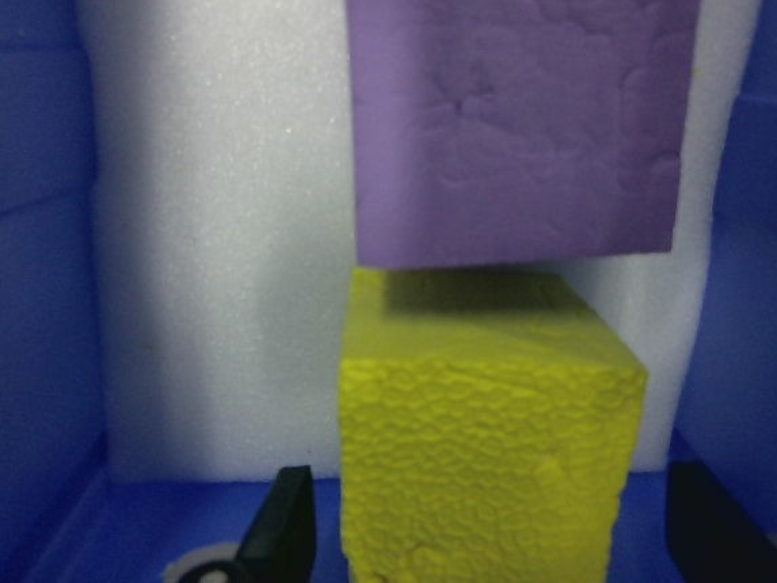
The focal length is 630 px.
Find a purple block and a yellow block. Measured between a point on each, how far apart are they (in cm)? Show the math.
Purple block: at (522, 57), depth ≈ 11.0 cm
Yellow block: at (492, 393), depth ≈ 11.9 cm
Difference across the image ≈ 6.1 cm
Depth difference = 11.9 − 11.0 = 0.9 cm
Distance = √(difference across the image² + depth difference²) = √(6.1² + 0.9²) = 6.2 cm
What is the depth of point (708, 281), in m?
0.186
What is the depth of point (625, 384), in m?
0.120
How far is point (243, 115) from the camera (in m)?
0.164
